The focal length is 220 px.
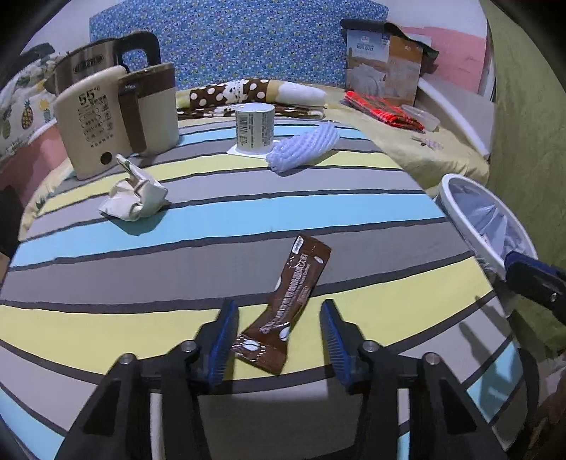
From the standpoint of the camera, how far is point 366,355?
0.071 m

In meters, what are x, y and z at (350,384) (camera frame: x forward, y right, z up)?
(0.064, 0.025, -0.049)

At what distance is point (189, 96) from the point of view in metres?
0.539

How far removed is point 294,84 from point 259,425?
31.02 inches

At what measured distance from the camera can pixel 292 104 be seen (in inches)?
23.63

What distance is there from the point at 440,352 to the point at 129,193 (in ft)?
0.937

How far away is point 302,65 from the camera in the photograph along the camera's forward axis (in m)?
1.025

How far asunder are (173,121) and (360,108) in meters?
0.854

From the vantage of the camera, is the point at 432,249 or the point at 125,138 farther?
the point at 125,138

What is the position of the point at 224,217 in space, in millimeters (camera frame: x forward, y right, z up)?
(178, -47, 25)

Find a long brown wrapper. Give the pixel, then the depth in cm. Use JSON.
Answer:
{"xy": [292, 304], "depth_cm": 12.3}

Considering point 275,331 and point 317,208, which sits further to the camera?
point 317,208

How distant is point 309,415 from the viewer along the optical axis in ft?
0.286

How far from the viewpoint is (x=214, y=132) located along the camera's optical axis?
1.030ft

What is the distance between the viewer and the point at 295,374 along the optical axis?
10.3 cm

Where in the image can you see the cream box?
(93, 124)

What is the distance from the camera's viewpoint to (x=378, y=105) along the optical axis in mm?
756

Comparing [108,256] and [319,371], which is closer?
[319,371]

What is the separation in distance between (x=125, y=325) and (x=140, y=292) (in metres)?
0.027
